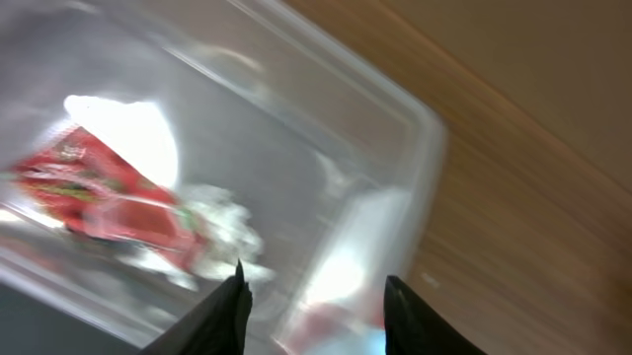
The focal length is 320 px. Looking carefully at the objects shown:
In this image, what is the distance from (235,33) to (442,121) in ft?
0.762

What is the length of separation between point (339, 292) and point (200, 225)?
0.121 m

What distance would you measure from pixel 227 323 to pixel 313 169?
21.4 centimetres

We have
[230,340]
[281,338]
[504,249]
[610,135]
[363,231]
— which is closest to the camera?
[230,340]

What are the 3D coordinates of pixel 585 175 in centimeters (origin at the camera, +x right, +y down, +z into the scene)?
(34.2, -0.4, 40.4)

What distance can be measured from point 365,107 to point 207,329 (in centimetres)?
28.6

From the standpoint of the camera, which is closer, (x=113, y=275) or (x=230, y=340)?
(x=230, y=340)

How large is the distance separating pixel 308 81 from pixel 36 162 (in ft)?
0.723

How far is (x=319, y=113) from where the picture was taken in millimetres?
301

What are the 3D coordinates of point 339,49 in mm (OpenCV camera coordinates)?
(23, -133, 331)

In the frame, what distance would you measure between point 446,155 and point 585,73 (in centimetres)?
23.2

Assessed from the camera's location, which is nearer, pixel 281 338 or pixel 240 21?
pixel 281 338

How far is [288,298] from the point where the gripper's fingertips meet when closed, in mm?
162

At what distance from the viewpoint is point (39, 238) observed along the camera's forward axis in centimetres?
20.7

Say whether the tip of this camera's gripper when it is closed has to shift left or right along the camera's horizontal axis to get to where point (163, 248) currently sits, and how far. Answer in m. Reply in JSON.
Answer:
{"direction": "left", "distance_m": 0.102}

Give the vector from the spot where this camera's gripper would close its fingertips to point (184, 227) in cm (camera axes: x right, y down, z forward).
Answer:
(-9.2, 0.1, 13.0)

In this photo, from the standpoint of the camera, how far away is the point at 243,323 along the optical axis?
9.1 cm

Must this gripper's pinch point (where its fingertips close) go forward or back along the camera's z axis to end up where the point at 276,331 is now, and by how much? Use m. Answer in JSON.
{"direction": "forward", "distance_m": 0.140}

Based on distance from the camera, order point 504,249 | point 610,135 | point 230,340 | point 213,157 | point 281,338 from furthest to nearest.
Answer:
point 610,135, point 504,249, point 213,157, point 281,338, point 230,340

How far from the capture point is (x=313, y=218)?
0.893 feet

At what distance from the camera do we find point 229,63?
28.5 centimetres

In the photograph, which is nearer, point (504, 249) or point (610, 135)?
point (504, 249)

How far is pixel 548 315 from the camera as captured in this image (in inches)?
12.83

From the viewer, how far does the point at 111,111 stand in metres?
0.244

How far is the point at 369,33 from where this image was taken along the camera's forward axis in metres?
0.351

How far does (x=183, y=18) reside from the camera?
282 mm

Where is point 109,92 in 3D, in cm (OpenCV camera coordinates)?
(-16.2, -6.7, 24.8)
